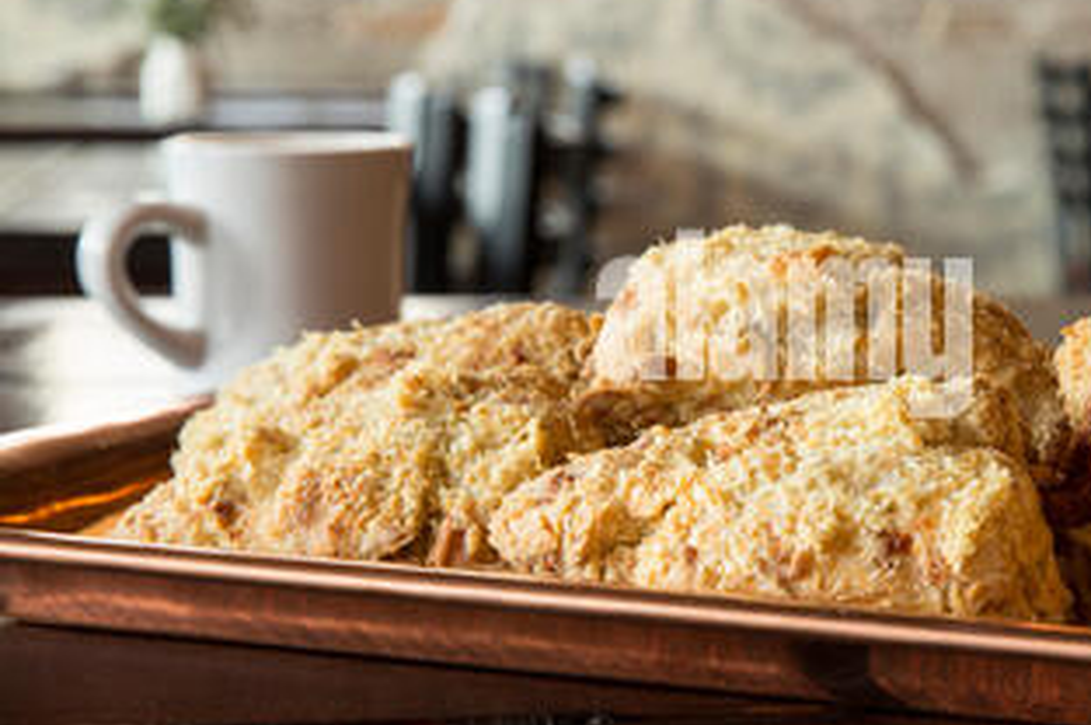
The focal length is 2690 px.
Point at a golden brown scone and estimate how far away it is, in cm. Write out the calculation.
Position in the image: (806, 510)
Edge pixels: (500, 510), (1036, 510)
Apparent span = 1036 - 500 = 536 px
Actual span ~ 12.6 cm
Depth = focal length * actual span / apparent span = 2690 * 12.6 / 536 = 63.2 cm
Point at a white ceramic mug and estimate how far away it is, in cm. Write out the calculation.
Position in the image: (259, 245)
Edge pixels: (95, 298), (406, 193)
Apparent span = sqrt((406 - 95)**2 + (298 - 193)**2) = 328 px
Actual span ~ 11.1 cm
Depth = focal length * actual span / apparent span = 2690 * 11.1 / 328 = 91.0 cm
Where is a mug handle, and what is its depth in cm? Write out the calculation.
Position in the image: (116, 280)
Edge pixels: (116, 210), (176, 364)
Apparent span = sqrt((176 - 116)**2 + (364 - 210)**2) = 165 px
Actual span ~ 5.4 cm
Depth = focal length * actual span / apparent span = 2690 * 5.4 / 165 = 88.0 cm
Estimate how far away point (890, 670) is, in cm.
61.7
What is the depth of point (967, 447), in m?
0.646
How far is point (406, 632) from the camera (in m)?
0.638
